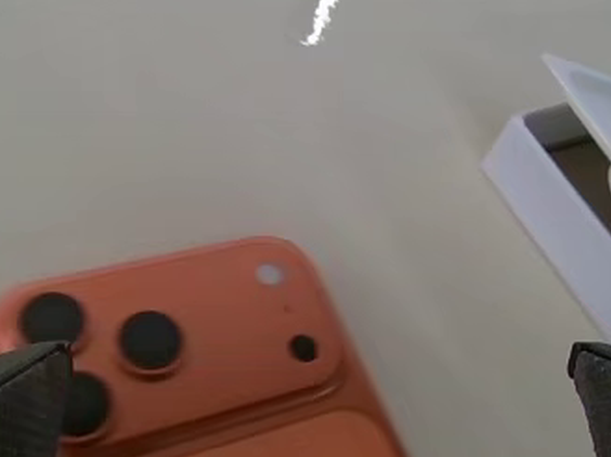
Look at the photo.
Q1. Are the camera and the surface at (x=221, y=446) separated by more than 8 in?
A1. No

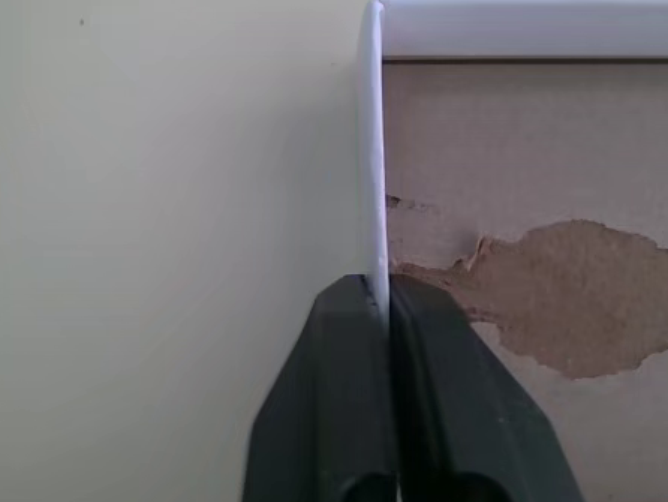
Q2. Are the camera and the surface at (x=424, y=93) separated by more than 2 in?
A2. Yes

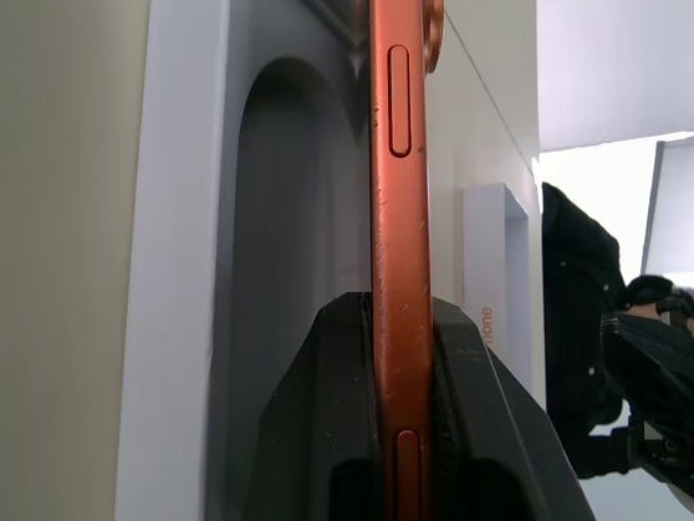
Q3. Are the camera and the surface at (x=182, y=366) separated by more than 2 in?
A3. Yes

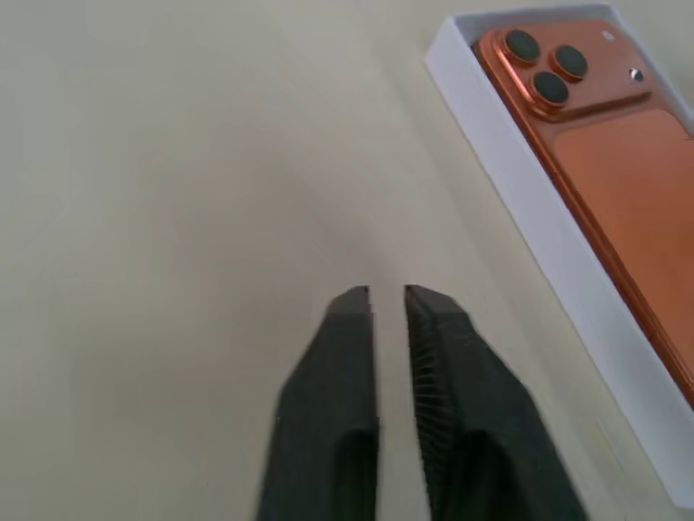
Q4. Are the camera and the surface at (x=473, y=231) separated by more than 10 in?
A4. No

